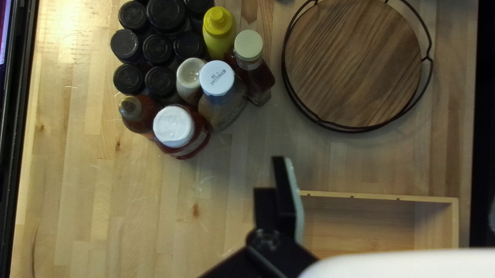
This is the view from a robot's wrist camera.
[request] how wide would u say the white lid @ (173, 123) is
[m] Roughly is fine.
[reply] 0.05 metres
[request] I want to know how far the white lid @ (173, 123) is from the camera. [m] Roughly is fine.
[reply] 0.49 metres
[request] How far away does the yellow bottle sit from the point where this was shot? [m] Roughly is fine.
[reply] 0.50 metres
